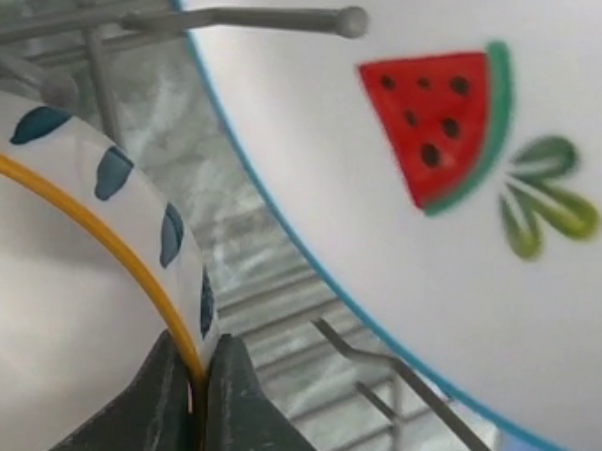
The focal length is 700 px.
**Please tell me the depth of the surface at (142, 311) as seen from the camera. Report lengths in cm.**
15.3

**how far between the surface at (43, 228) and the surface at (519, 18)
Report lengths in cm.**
10.4

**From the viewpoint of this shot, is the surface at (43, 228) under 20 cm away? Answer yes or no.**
Yes

